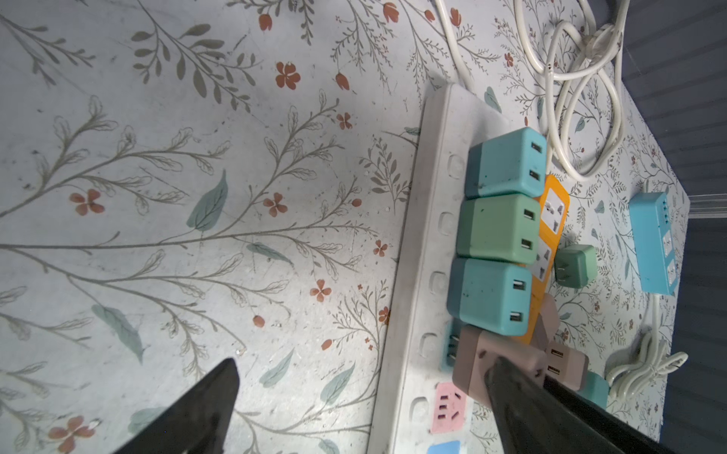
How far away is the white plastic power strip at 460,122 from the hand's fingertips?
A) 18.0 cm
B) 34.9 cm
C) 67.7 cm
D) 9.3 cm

A)

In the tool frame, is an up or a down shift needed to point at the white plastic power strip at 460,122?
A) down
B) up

B)

